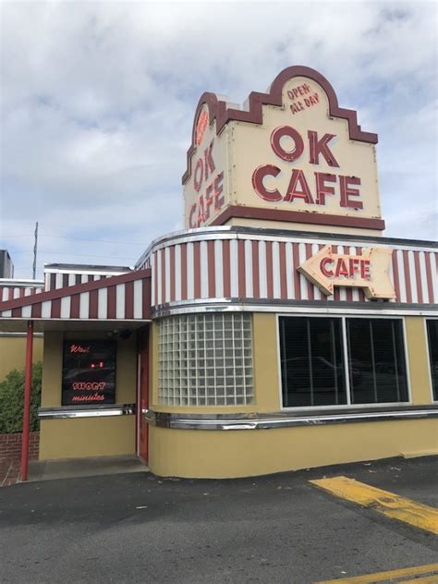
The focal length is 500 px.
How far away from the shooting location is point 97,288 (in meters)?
8.29

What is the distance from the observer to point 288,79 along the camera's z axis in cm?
978

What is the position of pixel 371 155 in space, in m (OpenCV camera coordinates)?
(3.13, -2.79, 10.29)

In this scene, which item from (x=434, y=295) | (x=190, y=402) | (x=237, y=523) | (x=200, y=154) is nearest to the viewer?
(x=237, y=523)

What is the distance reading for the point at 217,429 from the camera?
7.61m

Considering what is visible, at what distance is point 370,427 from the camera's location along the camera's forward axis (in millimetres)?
8383

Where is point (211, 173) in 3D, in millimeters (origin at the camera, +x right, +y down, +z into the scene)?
(-159, -2409, 10188)

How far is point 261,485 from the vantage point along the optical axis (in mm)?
7102

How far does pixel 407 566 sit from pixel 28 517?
4337 mm

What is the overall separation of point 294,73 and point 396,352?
5685 mm

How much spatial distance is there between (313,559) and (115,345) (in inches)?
273

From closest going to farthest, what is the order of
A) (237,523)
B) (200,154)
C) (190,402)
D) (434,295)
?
(237,523) < (190,402) < (434,295) < (200,154)

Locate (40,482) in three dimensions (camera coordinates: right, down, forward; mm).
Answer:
(-2831, 3021, 7949)

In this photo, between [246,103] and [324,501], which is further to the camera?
[246,103]

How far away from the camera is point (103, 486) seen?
759 cm

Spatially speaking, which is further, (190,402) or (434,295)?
(434,295)

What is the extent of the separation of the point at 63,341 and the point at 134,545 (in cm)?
603

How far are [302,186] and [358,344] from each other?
321 centimetres

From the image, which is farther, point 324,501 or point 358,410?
point 358,410

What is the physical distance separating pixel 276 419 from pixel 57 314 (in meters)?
3.85

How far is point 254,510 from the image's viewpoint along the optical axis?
19.6ft

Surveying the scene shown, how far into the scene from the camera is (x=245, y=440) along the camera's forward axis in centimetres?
763

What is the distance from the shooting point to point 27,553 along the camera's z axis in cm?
487
